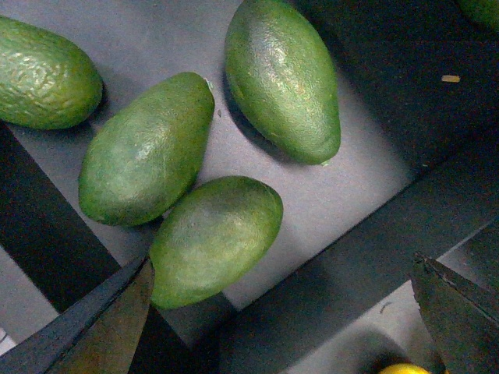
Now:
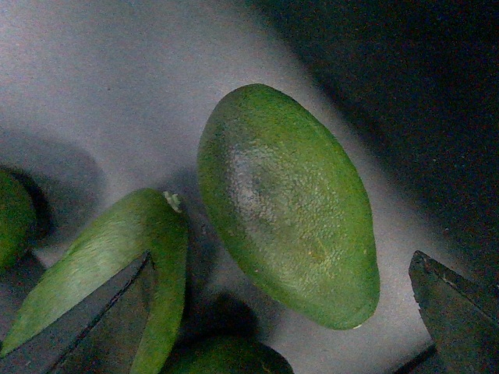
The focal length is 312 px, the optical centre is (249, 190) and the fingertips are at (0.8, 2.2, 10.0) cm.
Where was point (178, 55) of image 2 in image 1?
out of view
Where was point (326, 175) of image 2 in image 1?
[308, 40]
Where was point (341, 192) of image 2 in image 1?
[316, 52]
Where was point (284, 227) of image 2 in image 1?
[283, 67]
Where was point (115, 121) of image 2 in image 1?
[159, 28]
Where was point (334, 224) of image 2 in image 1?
[312, 69]
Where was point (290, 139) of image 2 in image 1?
[287, 17]
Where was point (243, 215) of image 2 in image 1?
[258, 59]
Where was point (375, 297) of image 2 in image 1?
[337, 135]
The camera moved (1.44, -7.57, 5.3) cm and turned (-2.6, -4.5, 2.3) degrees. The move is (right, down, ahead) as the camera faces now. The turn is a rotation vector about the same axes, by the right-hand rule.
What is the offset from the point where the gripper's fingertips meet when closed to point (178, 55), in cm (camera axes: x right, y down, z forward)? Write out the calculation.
In image 1: out of view, so can't triangulate
Estimated depth: about 13.5 cm
Right of the camera = (x - centre x) * depth / focal length = (178 - 249) * 13.5 / 312 = -3.1 cm
Down from the camera = (y - centre y) * depth / focal length = (55 - 190) * 13.5 / 312 = -5.8 cm
From the fingertips = (right, down, depth) - fingertips = (-3.1, -5.8, 13.5) - (0.8, 2.2, 10.0) = (-3.9, -8.0, 3.5) cm
Between the fingers? no
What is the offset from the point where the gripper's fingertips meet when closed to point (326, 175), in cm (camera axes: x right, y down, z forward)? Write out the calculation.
In image 1: (308, 40)
Lens distortion: small
With the camera's turn undone = (308, 40) rotated by (2.6, 4.5, -2.3) degrees = (329, 16)
Disparity in y = 16 - 175 = -159 px
Pixels from centre = 16 - 190 = -174 px
Depth = (focal length * move down - pixels from centre * move ahead) / disparity = (312 * (-7.57) - (-174) * 5.3) / (-159) = (-2361.84 - (-922.2)) / (-159) = -1439.64 / (-159) = 9.1 cm
Right of the camera = (x - centre x) * depth / focal length = (326 - 249) * 9.1 / 312 = 2.2 cm
Down from the camera = (y - centre y) * depth / focal length = (175 - 190) * 9.1 / 312 = -0.4 cm
From the fingertips = (right, down, depth) - fingertips = (2.2, -0.4, 9.1) - (0.8, 2.2, 10.0) = (1.4, -2.6, -0.9) cm
Between the fingers? no
